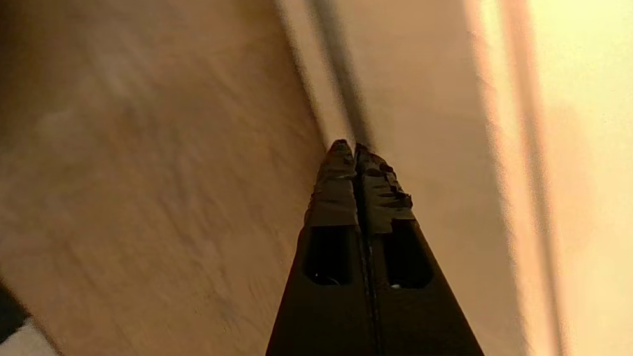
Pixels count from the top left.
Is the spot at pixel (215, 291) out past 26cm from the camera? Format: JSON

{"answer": true}

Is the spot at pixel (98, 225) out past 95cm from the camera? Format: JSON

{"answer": false}

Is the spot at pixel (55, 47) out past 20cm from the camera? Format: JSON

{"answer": true}

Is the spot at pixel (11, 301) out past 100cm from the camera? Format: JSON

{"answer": false}

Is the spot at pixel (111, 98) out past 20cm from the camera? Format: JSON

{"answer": true}

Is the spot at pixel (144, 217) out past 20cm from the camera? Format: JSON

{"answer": true}

